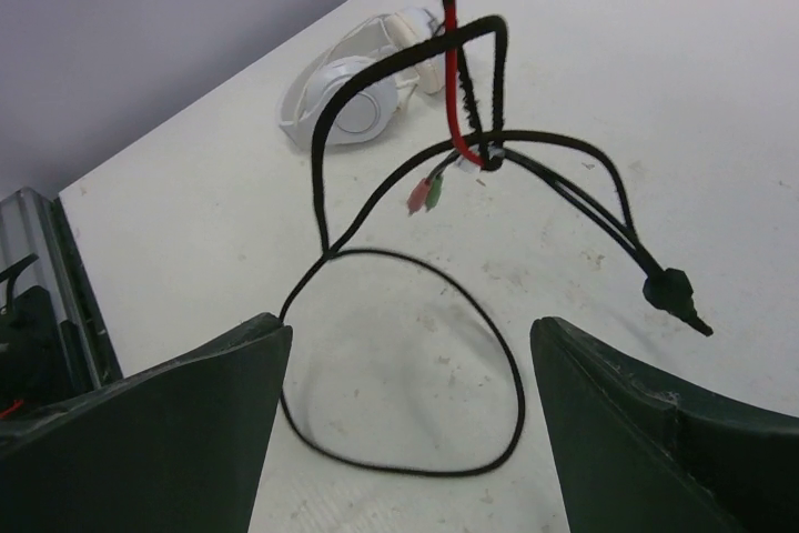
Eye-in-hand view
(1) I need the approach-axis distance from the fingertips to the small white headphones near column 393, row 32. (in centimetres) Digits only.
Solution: 40.6
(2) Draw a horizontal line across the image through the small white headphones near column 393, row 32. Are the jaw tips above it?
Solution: no
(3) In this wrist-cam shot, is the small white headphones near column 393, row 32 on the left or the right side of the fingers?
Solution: left
